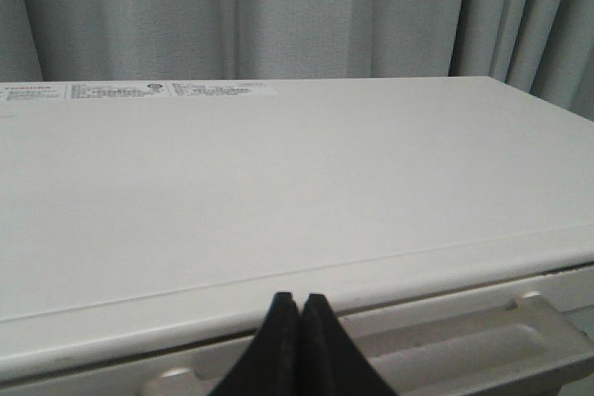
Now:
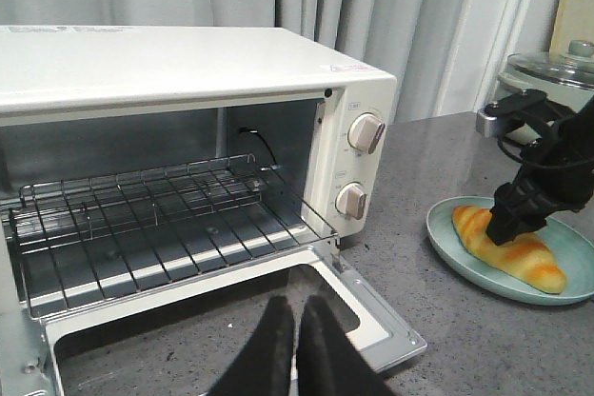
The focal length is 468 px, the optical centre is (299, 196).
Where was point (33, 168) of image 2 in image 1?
hidden
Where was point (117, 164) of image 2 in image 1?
hidden
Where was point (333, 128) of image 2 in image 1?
out of view
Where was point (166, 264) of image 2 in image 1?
out of view
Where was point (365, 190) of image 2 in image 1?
out of view
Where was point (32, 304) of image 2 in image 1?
out of view
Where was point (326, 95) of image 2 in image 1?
out of view
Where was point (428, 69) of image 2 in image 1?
out of view
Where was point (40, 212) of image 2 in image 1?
hidden
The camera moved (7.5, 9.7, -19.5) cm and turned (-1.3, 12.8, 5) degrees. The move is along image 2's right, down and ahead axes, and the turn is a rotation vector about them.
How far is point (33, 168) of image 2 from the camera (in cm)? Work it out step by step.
Same point in image 1: hidden, so can't triangulate
Depth by eye ≈ 50.8 cm
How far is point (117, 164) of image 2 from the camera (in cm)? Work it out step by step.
Same point in image 1: hidden, so can't triangulate
Depth by eye ≈ 55.7 cm
